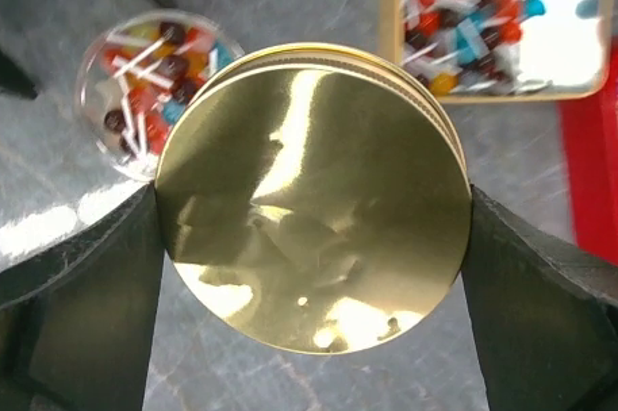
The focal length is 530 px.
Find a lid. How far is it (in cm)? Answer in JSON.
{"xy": [314, 141], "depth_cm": 12.6}
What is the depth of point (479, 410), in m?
0.36
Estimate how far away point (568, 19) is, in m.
0.31
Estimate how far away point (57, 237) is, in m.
0.31
